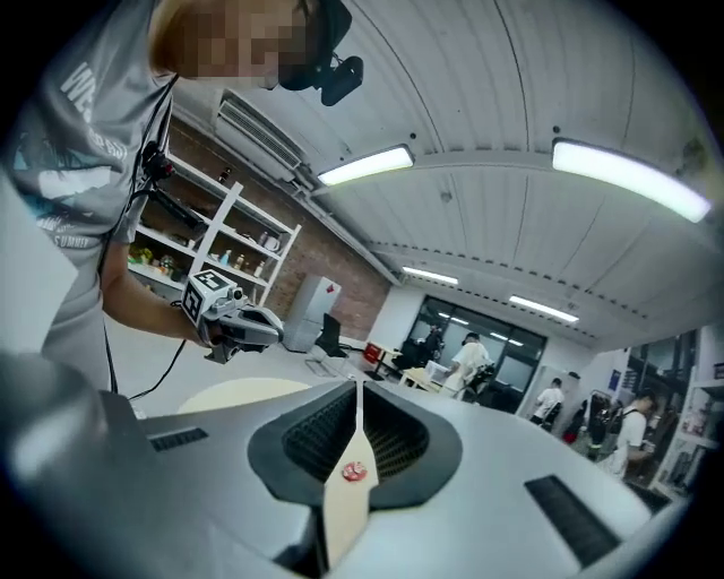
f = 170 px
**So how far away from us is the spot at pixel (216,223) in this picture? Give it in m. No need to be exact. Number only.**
1.52

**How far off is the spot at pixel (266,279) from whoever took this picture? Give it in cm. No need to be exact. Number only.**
263

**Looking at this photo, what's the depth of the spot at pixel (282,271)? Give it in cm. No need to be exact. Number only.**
294

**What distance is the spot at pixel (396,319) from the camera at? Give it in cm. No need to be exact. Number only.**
469

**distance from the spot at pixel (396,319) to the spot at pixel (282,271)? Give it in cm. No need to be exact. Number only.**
319

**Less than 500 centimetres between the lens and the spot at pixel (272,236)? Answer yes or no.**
Yes.

